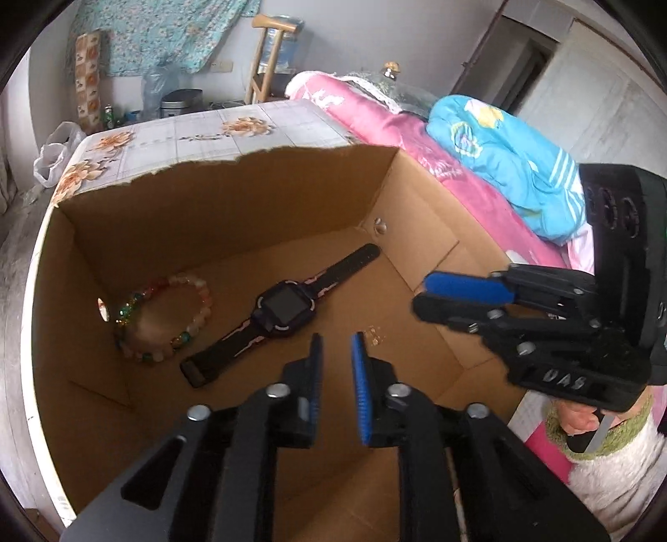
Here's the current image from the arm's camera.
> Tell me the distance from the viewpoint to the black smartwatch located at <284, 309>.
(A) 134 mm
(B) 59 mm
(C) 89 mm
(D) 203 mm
D
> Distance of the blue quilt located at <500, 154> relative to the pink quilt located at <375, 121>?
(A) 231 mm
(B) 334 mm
B
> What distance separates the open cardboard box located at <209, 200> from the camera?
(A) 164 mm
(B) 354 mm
A
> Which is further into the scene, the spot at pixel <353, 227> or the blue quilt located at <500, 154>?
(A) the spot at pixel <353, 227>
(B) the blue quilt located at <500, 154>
B
